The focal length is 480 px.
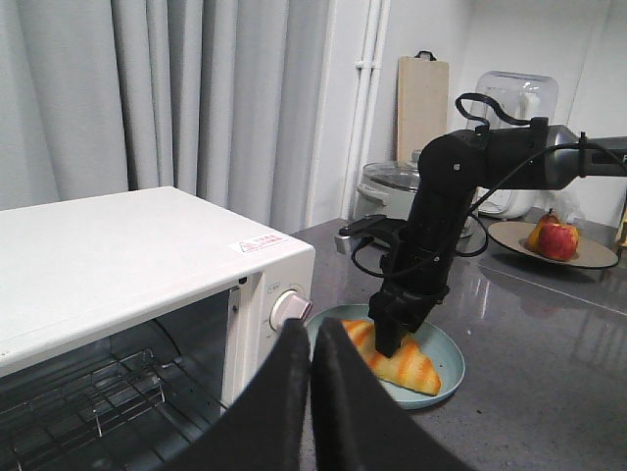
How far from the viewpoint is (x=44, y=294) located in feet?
0.96

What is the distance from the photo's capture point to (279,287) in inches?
15.14

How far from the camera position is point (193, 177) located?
775 millimetres

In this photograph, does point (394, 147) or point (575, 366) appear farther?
point (394, 147)

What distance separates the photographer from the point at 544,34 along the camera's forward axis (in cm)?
135.0

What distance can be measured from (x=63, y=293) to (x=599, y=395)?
1.878ft

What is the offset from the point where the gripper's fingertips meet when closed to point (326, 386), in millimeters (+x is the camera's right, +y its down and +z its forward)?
(3, -4, -32)

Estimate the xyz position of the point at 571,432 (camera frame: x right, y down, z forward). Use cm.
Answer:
(26.6, 22.3, 50.3)

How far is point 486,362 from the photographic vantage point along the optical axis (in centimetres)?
60.2

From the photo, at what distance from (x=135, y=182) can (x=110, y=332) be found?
0.47 meters

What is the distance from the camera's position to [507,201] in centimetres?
118.1

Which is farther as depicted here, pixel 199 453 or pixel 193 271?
pixel 193 271

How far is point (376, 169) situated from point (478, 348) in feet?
1.70

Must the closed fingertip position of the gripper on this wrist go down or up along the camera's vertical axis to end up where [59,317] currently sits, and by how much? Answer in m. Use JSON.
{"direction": "down", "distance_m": 0.023}

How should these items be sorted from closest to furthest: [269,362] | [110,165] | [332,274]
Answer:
[269,362] → [110,165] → [332,274]

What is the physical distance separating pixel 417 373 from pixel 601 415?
20.1 cm

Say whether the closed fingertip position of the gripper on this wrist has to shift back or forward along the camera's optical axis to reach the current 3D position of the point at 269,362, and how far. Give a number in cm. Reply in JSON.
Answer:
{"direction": "back", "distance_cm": 2.6}

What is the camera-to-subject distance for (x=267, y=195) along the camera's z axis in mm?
921

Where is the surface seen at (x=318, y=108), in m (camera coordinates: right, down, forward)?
(0.010, -0.226, 1.018)

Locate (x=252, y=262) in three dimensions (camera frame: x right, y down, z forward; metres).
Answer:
(-0.046, 0.035, 0.362)

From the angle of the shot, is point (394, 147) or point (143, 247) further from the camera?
point (394, 147)

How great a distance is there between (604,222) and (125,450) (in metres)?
1.31

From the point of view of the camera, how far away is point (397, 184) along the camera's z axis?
0.96 meters

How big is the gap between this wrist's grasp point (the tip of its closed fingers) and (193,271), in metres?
0.24

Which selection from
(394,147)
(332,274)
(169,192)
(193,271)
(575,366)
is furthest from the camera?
(394,147)

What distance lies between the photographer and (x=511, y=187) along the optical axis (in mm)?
433

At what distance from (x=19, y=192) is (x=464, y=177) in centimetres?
48.4
